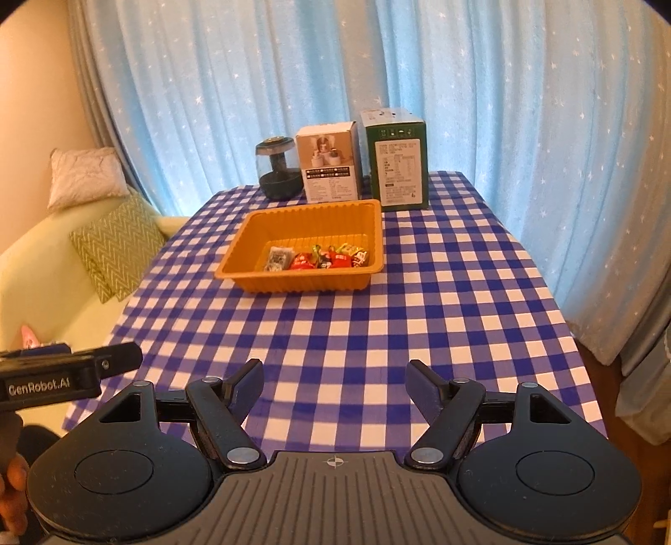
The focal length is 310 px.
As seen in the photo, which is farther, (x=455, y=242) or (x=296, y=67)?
(x=296, y=67)

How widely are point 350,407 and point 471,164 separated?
82.0 cm

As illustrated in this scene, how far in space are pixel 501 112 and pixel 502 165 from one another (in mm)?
176

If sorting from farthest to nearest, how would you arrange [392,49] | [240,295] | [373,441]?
[392,49]
[240,295]
[373,441]

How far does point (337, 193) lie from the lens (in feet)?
2.515

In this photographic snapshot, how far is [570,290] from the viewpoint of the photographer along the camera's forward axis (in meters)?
1.001

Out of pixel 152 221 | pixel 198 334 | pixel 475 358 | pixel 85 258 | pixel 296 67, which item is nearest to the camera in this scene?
pixel 475 358

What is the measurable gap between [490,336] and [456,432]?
0.385m

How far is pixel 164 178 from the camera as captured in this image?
1.363 metres

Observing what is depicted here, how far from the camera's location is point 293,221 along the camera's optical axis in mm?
631

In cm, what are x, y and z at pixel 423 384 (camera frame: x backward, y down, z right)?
(-10.5, 3.4, 3.2)

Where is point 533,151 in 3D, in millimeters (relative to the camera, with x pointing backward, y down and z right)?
(-747, -421, 606)

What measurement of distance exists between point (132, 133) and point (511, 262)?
5.456 feet

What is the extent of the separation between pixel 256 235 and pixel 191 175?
95.3cm

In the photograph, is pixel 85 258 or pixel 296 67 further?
pixel 85 258

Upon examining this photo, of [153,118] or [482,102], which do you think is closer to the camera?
[482,102]

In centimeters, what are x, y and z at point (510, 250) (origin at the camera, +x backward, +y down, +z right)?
(-53.3, -7.7, 33.8)

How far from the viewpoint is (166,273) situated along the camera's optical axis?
0.638 meters

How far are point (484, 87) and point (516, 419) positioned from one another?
3.212 ft

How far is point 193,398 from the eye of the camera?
0.079 meters

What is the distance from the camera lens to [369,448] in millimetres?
312

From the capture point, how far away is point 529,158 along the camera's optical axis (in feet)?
2.511

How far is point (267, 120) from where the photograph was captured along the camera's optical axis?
97.9 centimetres
